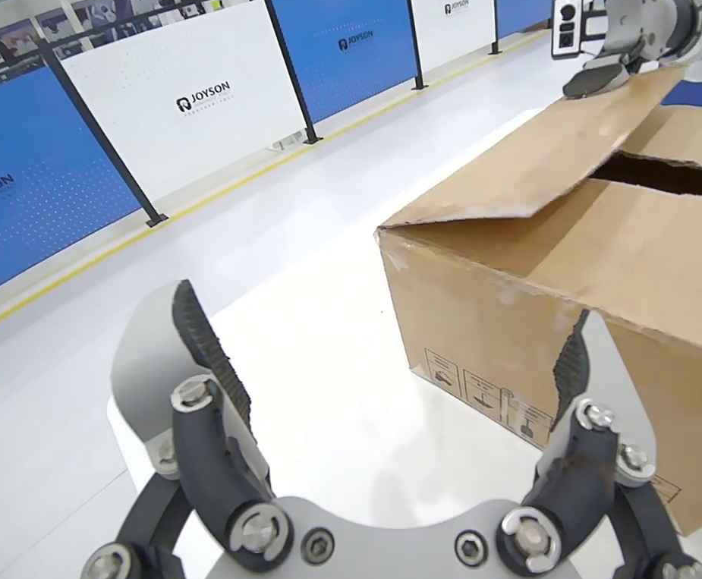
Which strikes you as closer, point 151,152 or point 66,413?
point 66,413

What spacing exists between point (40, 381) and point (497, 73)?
4.337 metres

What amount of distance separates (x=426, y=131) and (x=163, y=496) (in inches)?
120.84

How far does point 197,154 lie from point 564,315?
296.8cm

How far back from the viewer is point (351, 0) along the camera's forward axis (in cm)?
296.5

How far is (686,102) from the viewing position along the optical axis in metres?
0.871

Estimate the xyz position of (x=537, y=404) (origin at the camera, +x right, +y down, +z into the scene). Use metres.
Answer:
(0.126, 0.078, 0.232)

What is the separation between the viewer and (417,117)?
121.91 inches

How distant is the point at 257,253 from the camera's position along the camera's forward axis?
200.6 cm

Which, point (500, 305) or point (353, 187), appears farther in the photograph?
point (353, 187)

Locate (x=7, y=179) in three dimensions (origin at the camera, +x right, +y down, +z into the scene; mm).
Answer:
(-1938, -620, 2130)

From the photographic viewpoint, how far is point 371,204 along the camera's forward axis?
212.5 centimetres

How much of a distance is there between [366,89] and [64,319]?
2.931 meters

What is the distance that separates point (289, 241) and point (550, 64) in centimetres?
344.4

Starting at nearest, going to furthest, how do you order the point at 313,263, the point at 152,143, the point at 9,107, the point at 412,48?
1. the point at 313,263
2. the point at 9,107
3. the point at 152,143
4. the point at 412,48

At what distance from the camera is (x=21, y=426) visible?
4.769 ft

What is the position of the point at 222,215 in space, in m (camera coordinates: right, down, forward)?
(-0.841, -0.484, 2.491)

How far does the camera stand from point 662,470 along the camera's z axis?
177mm

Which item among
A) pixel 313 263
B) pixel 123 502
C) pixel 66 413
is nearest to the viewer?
pixel 313 263

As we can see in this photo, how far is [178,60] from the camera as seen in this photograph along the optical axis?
2.412 m

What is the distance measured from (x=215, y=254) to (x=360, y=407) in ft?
6.408

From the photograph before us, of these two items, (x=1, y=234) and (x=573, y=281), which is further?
(x=1, y=234)

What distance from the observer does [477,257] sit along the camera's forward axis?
203mm
